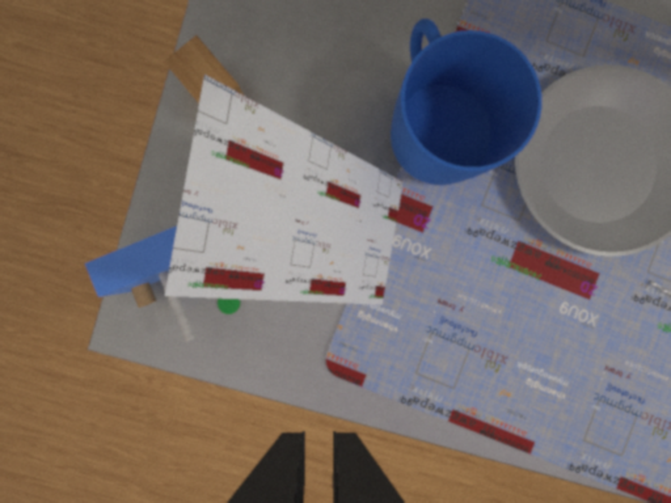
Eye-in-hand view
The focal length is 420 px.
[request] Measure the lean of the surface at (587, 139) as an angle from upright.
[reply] ~90°
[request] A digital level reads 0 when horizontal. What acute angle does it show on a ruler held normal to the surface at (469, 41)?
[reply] ~1°
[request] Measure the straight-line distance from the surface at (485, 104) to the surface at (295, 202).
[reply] ~203 mm
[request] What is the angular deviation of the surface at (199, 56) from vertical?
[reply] ~90°
